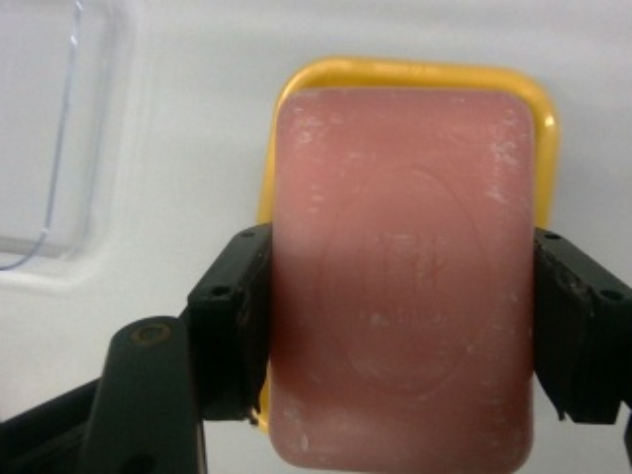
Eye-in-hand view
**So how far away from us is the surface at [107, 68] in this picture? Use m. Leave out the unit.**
0.210

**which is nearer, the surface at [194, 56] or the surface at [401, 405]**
surface at [401, 405]

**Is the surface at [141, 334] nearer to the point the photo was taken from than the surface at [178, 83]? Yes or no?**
Yes.

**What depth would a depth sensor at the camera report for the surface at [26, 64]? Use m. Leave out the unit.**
0.220

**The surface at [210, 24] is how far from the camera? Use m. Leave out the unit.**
0.199

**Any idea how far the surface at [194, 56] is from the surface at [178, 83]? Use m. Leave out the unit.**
0.014

